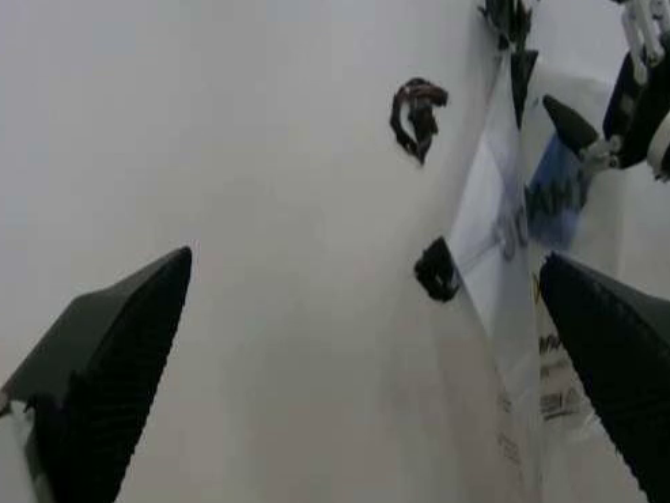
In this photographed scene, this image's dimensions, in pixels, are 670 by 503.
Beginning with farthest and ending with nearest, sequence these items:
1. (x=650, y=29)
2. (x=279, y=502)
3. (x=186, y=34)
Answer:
(x=279, y=502) → (x=186, y=34) → (x=650, y=29)

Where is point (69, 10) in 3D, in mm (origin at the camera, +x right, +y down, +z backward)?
(-246, -168, -406)

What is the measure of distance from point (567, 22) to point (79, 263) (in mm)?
554

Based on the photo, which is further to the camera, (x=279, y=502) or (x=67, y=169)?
(x=279, y=502)

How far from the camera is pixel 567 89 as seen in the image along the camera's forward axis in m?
0.503

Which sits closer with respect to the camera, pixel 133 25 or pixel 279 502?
pixel 133 25

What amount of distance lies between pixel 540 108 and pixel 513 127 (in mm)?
72

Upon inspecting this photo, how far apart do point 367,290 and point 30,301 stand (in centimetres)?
34.9

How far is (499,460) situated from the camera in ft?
1.823

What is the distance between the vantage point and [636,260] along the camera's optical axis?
21.66 inches

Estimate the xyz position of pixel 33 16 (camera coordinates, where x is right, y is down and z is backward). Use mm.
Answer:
(-278, -162, -402)

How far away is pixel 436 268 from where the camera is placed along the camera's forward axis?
19.68 inches

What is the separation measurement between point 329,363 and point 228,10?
297 mm

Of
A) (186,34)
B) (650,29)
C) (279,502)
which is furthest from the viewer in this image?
(279,502)

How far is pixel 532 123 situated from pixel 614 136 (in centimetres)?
10.6

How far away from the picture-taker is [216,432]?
0.488m

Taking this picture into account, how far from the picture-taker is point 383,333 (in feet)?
1.658

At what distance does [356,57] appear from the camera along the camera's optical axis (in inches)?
18.02

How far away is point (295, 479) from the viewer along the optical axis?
512 mm

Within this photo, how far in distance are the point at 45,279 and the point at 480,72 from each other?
48.1 centimetres

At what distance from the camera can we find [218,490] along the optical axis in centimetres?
49.8

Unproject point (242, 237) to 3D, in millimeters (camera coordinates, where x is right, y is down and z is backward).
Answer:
(-97, -11, -463)

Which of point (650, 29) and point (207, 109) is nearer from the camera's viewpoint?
point (650, 29)
